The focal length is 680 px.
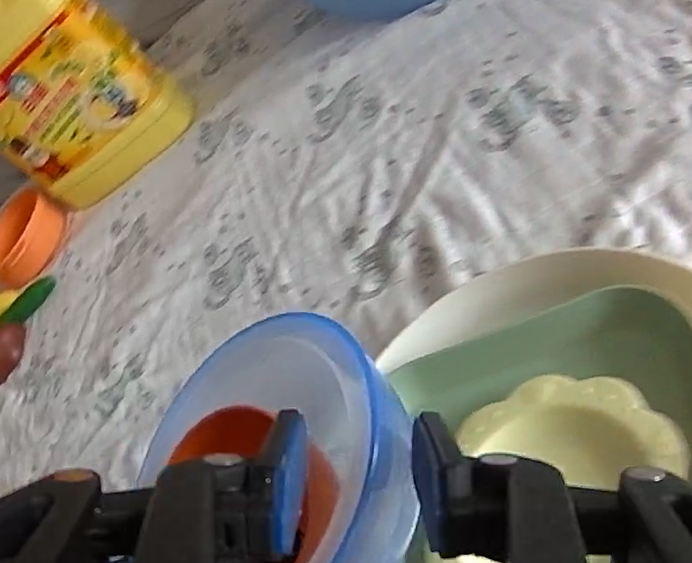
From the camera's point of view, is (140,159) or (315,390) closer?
(315,390)

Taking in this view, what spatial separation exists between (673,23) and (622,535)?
0.319 metres

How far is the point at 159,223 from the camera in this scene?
1.664 feet

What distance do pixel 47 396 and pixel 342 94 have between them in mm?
308

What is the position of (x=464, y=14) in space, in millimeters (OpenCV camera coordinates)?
(79, -179, 425)

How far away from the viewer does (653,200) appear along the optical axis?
26.2cm

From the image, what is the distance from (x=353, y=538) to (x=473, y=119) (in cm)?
27.7

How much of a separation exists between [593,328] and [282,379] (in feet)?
0.412

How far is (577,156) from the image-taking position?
30.4 centimetres

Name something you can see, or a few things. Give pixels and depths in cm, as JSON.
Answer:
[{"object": "small yellow scalloped plate", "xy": [578, 420], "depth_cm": 21.9}, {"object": "yellow detergent jug", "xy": [50, 90], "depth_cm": 49.2}, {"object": "green square plate", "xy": [623, 338], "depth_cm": 22.5}]

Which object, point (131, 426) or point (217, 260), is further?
point (217, 260)

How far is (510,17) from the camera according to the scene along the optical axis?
0.397 m

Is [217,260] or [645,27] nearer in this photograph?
[645,27]

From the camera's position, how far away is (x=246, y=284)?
403 mm

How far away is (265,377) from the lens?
0.570 ft

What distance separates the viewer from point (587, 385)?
0.220m

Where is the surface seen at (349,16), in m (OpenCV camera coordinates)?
(0.002, -0.193, 0.470)

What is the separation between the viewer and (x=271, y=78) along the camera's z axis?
535 mm
